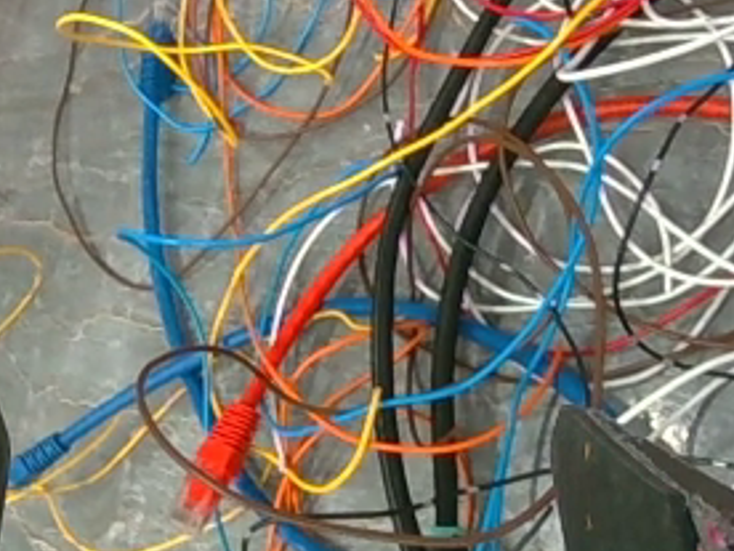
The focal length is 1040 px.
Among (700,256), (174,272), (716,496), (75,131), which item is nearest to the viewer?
(716,496)

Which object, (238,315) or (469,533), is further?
(238,315)

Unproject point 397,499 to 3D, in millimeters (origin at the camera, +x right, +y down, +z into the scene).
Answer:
(8, 60, 281)

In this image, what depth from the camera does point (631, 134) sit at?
30.2cm

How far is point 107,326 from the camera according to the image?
405mm

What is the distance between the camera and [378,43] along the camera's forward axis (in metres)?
0.362

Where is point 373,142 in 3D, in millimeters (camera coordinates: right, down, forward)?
(2, -45, 354)

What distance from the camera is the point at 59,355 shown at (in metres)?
0.415

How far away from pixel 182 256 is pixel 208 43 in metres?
0.085

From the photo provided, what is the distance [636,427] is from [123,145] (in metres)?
0.242

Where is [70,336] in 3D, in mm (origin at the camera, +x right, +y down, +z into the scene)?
(-121, 25, 415)

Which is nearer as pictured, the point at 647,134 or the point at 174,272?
the point at 647,134

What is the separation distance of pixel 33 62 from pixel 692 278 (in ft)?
1.067

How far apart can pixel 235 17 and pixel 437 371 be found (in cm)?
18.2

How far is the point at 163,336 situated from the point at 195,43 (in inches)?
4.66

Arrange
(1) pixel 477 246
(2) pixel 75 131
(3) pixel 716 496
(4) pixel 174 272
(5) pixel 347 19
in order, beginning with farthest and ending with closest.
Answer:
(2) pixel 75 131 > (4) pixel 174 272 > (5) pixel 347 19 > (1) pixel 477 246 > (3) pixel 716 496

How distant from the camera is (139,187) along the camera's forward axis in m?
0.413

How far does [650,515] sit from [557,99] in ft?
0.688

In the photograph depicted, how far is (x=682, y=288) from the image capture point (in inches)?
10.98

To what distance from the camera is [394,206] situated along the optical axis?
1.013ft

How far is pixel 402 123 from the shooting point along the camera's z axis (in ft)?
1.134

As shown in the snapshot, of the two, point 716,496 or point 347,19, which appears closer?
point 716,496

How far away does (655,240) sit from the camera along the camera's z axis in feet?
0.953
